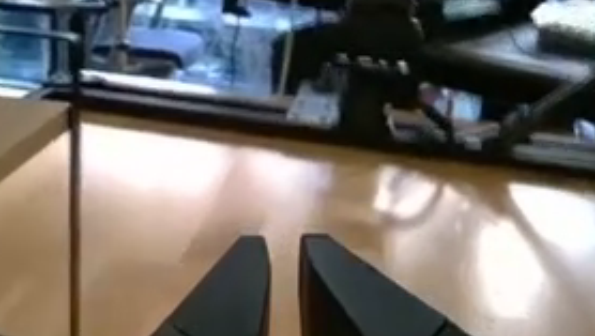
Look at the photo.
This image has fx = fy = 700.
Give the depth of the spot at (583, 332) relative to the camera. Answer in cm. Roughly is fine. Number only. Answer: 48
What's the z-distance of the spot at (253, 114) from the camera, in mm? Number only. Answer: 794
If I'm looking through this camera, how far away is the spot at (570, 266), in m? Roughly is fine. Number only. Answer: 0.57
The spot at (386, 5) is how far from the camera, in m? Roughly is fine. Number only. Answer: 0.70
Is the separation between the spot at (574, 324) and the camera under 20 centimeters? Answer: no
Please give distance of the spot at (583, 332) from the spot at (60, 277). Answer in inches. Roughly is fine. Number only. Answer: 14
